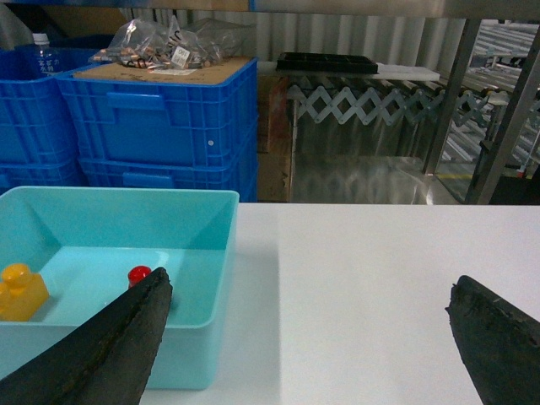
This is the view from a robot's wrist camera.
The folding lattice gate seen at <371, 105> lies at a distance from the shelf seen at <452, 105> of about 0.352 m.
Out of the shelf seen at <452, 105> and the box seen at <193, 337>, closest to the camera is the box.
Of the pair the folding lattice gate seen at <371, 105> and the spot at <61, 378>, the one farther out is the folding lattice gate seen at <371, 105>.
